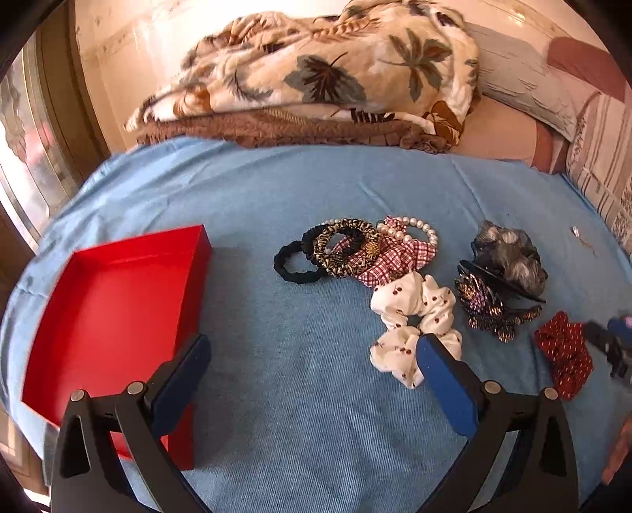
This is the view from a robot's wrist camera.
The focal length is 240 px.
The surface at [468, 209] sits 286 millimetres from the camera.
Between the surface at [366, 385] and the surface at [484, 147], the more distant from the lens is the surface at [484, 147].
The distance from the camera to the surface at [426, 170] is 357 millimetres.
